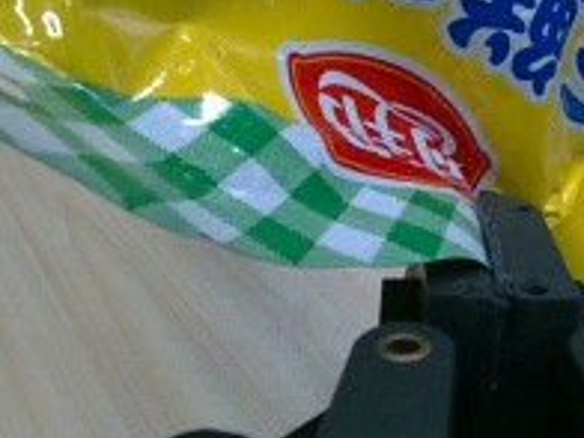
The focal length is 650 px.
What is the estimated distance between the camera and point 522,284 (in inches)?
3.05

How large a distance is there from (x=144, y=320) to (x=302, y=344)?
54 mm

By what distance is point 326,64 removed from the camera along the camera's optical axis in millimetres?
95

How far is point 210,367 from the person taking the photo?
21.7 cm

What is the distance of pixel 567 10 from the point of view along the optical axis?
0.321 ft

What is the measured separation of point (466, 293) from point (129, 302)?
0.177m

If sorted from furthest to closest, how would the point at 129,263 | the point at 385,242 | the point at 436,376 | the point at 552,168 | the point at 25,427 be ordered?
the point at 129,263
the point at 25,427
the point at 552,168
the point at 385,242
the point at 436,376

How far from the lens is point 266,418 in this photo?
0.204 meters

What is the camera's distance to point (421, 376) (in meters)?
0.067

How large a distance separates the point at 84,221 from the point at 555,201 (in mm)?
198

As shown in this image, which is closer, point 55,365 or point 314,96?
point 314,96

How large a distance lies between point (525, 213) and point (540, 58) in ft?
0.083

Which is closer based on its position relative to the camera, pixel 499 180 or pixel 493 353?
pixel 493 353

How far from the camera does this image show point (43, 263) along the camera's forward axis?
24.9 centimetres

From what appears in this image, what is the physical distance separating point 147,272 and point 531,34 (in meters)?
0.180

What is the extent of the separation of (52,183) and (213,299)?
0.090 meters

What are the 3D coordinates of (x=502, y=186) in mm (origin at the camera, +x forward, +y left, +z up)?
(110, -37, 6)

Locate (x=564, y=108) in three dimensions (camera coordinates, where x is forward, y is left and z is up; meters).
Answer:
(0.105, -0.047, 0.019)

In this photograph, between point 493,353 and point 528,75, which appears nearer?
point 493,353

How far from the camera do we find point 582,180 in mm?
111

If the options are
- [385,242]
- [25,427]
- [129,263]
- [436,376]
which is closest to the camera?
[436,376]

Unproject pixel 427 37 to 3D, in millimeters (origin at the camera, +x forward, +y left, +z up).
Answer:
(95, -20, 27)

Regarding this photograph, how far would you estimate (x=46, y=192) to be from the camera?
276 mm
